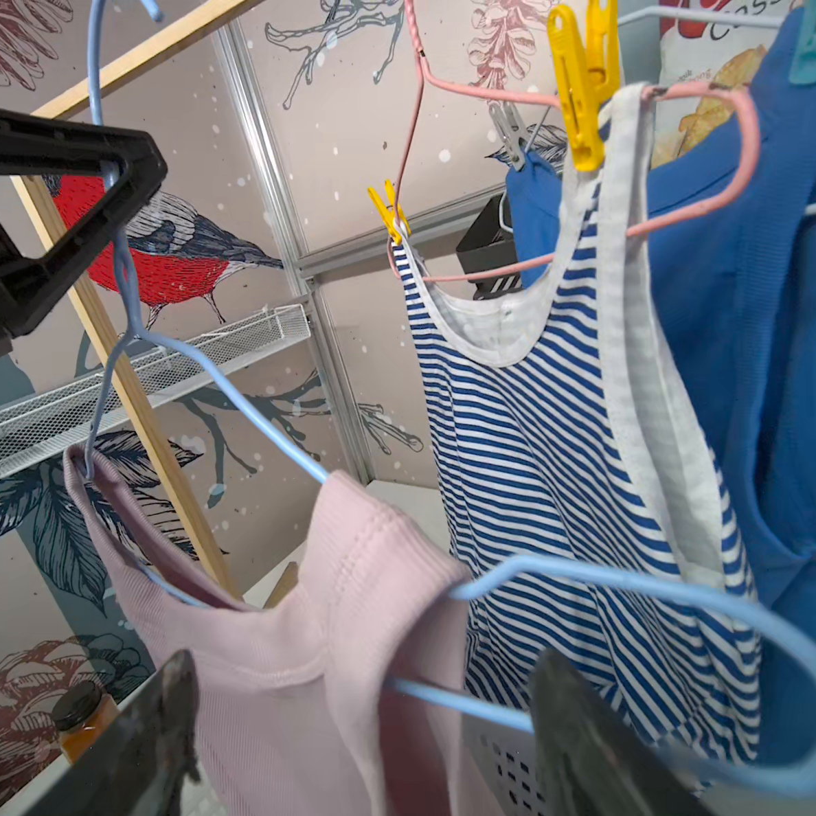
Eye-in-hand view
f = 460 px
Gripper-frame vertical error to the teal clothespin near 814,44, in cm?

Move the gripper 12.4 centimeters up.

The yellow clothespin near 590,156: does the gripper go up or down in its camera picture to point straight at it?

Looks like up.

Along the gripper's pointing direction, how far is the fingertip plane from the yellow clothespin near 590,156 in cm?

Approximately 15.4 centimeters.

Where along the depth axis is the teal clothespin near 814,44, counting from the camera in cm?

17.2 centimeters.

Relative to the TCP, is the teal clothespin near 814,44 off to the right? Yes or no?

yes

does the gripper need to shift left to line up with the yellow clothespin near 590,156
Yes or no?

no

